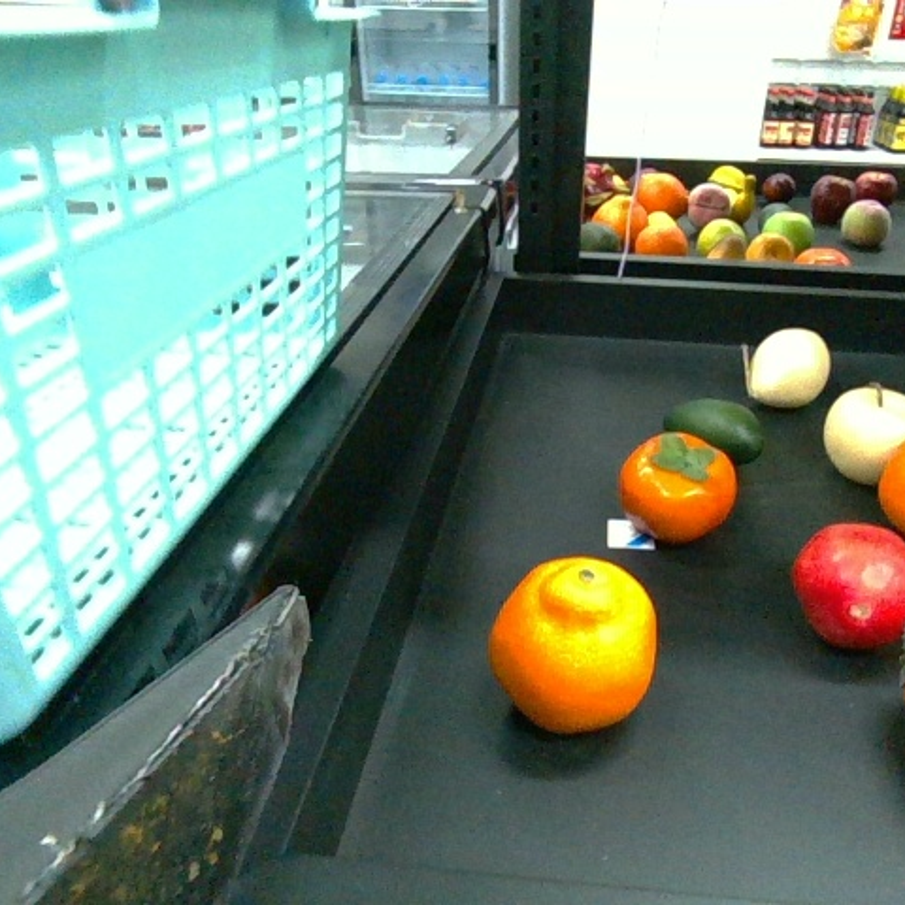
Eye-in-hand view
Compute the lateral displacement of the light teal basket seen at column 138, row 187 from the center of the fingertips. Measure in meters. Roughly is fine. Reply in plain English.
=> 0.14 m to the left to line up with the light teal basket seen at column 138, row 187.
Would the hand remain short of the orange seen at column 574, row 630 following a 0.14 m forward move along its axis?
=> Yes
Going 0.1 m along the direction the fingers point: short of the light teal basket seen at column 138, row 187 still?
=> Yes
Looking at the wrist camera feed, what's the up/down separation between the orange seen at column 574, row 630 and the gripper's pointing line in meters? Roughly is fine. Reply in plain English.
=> Shift 0.22 m down to line up.
